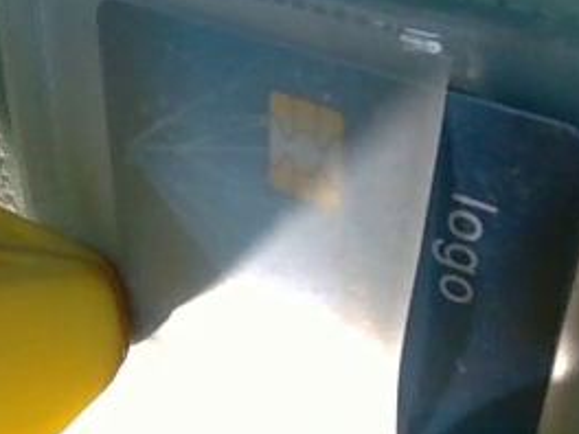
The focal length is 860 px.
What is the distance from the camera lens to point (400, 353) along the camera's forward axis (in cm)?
8.9

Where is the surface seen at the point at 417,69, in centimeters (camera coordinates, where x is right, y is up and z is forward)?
(1.1, 1.3, 7.4)

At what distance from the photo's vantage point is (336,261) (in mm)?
89

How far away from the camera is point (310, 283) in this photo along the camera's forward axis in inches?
3.64

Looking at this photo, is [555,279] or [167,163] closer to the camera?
[555,279]

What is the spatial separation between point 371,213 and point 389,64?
0.015m

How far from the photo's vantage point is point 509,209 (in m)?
0.074

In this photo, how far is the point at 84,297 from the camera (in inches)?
4.12

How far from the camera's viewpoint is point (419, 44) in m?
0.073

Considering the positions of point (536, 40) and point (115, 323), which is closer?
point (536, 40)

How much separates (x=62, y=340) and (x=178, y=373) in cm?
1.9

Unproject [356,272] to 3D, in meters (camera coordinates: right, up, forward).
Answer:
(0.007, -0.006, 0.088)

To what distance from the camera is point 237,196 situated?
9.4cm

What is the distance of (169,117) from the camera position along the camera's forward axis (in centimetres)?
9.6

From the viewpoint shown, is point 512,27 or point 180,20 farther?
point 180,20

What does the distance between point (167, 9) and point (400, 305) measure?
0.039 metres

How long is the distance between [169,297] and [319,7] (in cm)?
4.7

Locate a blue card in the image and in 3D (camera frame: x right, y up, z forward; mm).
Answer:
(490,264), at (18, -4, 77)
